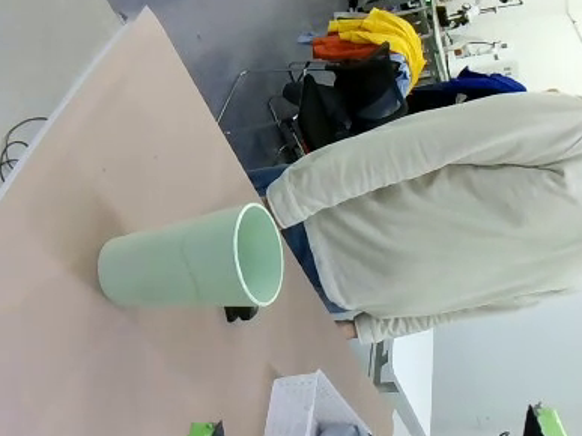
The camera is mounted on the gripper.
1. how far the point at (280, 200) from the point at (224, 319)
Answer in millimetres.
Around 306 millimeters, point to point.
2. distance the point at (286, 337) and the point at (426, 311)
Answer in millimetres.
Approximately 333 millimeters.
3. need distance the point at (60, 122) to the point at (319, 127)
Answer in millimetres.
They're about 2302 millimeters apart.
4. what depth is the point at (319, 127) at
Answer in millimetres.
Estimated at 2720 millimeters.
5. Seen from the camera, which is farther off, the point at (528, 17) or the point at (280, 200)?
The point at (528, 17) is the farther one.
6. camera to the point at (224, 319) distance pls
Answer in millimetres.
Roughly 692 millimeters.
